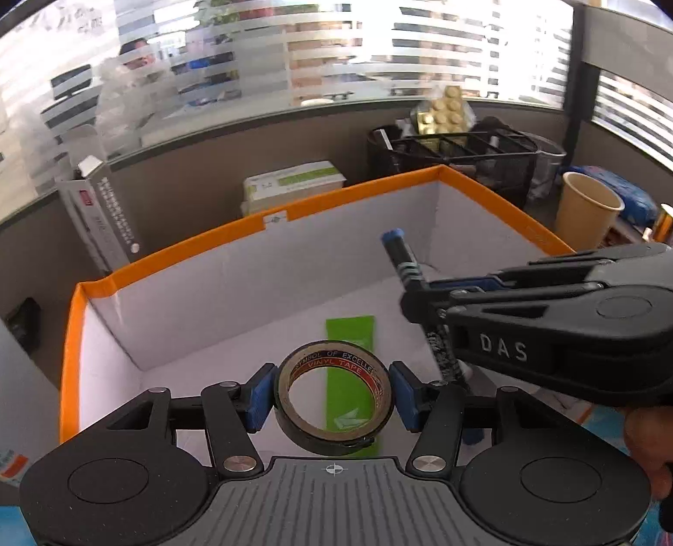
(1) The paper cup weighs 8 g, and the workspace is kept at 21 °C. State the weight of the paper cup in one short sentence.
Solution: The paper cup weighs 8 g.
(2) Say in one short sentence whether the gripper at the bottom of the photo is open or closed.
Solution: It is partly closed, with its fingers gripping an object.
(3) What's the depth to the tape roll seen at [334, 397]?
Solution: 20.4 centimeters.
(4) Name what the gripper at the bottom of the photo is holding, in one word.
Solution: Tape
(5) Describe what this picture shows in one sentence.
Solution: A black gripper holds a roll of vinyl tape above an open white box with orange edges, while a second gripper marked DAS holds a dark, pen-like object with a blue end.
